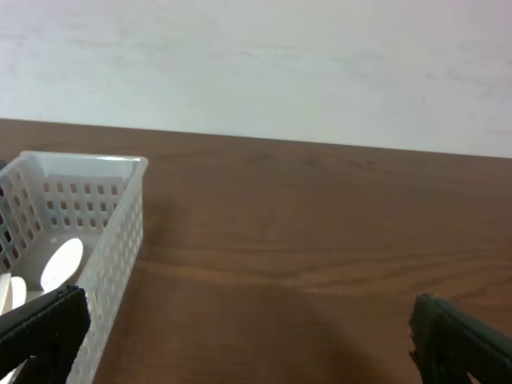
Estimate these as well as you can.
To be in line with the white basket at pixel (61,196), the fingertips should slide 7.4 in to the left.
For the fingertips to be even with the white basket, the arm must advance 9.4 in.
